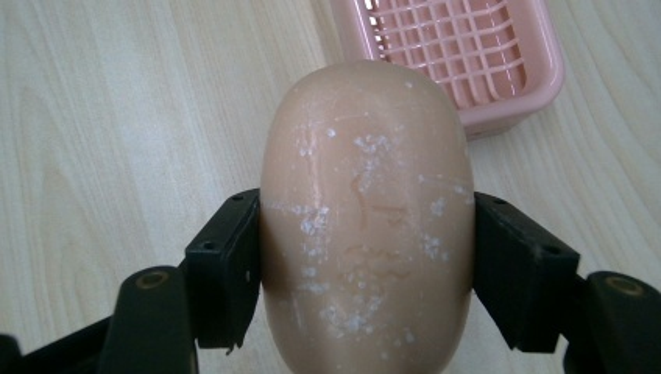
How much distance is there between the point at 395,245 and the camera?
0.07 m

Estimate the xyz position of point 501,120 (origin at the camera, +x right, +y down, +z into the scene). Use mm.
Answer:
(74, -28, 146)

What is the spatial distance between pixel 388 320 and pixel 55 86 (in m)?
0.20

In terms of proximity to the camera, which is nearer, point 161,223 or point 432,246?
point 432,246

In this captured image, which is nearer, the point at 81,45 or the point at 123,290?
the point at 123,290

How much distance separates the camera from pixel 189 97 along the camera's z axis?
17.2 centimetres

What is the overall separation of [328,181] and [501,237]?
0.04m

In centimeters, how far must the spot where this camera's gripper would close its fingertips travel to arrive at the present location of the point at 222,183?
8.4

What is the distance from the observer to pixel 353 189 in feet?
0.23

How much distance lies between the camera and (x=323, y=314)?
70mm

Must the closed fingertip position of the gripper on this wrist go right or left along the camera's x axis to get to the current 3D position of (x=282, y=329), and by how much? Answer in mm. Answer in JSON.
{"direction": "left", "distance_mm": 19}

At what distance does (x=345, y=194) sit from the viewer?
69mm

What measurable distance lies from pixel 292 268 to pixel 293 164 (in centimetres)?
2.2

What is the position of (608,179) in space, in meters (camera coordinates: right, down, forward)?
(0.144, -0.003, 0.174)

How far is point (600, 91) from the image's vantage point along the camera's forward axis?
0.18 metres

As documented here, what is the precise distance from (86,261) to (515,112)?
20.7cm

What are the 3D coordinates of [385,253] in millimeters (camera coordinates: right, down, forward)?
(11, 14, 69)

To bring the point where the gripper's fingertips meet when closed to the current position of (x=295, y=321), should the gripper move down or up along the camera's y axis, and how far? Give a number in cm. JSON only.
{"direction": "down", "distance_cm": 2.3}

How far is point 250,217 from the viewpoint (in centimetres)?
7.8

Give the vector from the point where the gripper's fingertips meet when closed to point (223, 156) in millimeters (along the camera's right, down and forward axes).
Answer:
(-62, -22, 57)

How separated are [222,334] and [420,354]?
0.04m

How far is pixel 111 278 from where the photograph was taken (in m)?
0.16

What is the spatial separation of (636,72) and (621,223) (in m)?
0.08

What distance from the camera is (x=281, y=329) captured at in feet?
0.25
